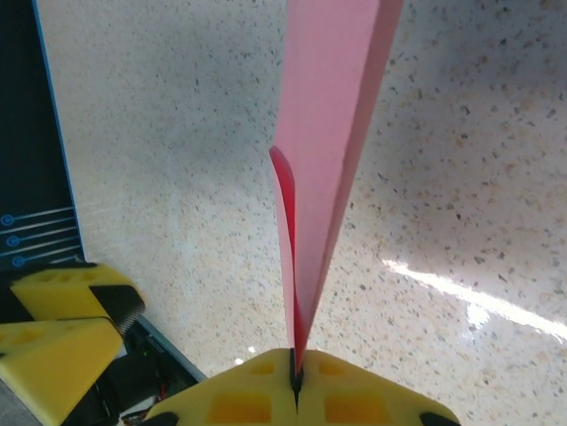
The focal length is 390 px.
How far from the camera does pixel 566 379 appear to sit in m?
0.153

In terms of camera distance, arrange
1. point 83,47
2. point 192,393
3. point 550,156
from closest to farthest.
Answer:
point 192,393 < point 550,156 < point 83,47

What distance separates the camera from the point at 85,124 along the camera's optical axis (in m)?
0.505

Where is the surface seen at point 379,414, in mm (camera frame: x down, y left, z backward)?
(36, -17, -68)

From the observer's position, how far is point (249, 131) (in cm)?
26.7

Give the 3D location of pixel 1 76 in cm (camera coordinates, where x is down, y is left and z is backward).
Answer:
(-19.5, 40.5, -56.8)

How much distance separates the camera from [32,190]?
2.062ft

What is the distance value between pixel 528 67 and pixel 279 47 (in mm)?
136

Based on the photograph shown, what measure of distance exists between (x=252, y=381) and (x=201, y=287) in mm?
312

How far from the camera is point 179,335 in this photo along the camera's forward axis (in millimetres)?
438

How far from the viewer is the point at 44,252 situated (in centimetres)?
66.3

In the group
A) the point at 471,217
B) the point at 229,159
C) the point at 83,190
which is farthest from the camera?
the point at 83,190

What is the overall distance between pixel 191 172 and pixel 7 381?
22.3cm

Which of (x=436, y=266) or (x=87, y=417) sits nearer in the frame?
(x=436, y=266)

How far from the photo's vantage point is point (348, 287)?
0.231 meters

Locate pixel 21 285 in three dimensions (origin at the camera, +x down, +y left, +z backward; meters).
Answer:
(0.035, 0.125, -0.185)

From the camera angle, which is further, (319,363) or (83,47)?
(83,47)

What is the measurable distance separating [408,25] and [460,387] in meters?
0.175

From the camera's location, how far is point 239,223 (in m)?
0.299

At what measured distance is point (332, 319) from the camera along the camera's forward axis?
0.247 metres

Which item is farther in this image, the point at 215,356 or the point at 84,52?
the point at 84,52

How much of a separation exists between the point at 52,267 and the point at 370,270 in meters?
0.170

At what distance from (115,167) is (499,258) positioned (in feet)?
1.403
